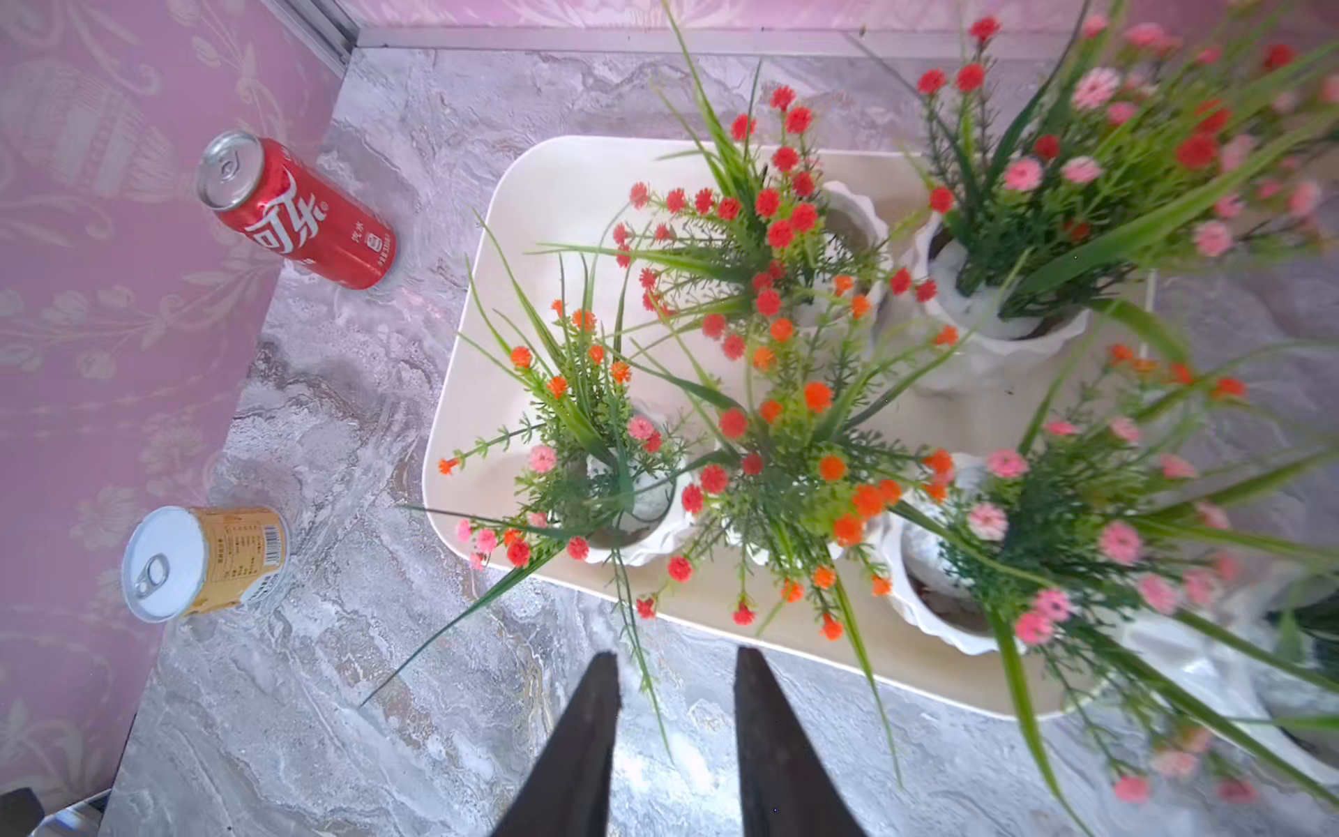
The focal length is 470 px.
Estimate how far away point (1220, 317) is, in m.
0.278
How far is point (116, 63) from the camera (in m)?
0.363
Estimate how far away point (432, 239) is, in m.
0.408
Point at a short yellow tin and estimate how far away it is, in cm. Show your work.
Pixel: (211, 560)
Edge pixels: (191, 508), (215, 610)
Size in the image = sqrt((215 - 191)^2 + (610 - 508)^2) = 105 px
Physical size ≈ 7.2 cm
Depth = focal length * physical size / size in the image = 470 * 7.2 / 105 = 32.2 cm
